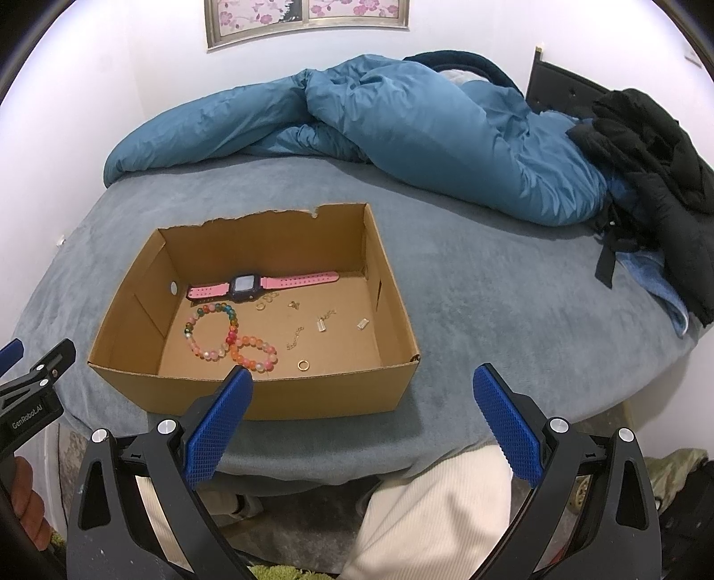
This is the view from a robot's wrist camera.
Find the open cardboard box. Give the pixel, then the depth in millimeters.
column 286, row 397, 200 mm
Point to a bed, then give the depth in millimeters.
column 491, row 290, 389 mm
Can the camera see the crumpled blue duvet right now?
Yep
